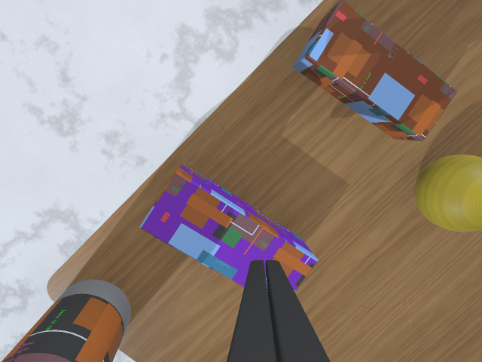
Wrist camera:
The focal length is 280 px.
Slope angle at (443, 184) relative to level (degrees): 64°
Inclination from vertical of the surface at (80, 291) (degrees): 1°
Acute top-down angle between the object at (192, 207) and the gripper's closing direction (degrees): 34°
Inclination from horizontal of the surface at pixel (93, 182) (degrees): 0°
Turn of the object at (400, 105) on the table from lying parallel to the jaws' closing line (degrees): 32°
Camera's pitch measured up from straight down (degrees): 12°
